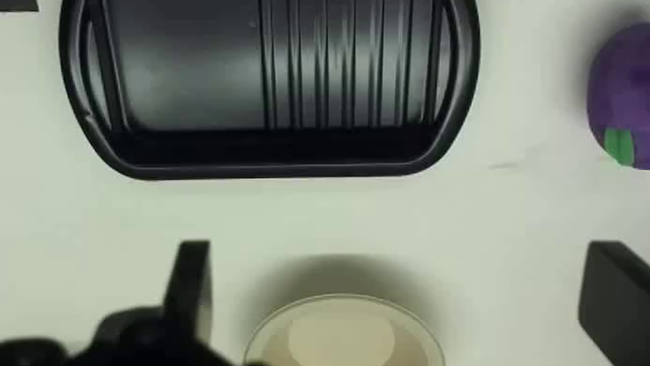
- How long would a straight line from pixel column 269, row 192 to pixel column 373, row 263 be? Use inches.
= 4.1
- From this vantage point, how far off is pixel column 431, row 247? Use inches.
= 21.2
- Need depth of pixel column 581, row 80 from the camera. Use inches.
= 18.5
- Tell me how far into the scene pixel column 373, row 263 sits, measured from the camera. Use inches.
= 21.5
- Estimate the camera's range to pixel column 400, row 312. Use inches.
= 20.8
- What's the depth to pixel column 269, row 192? Use inches.
= 20.1
- In this picture, how far from the camera is pixel column 521, row 99? Use inches.
= 18.7
- What is the depth value of pixel column 149, row 7? Use inches.
= 17.1
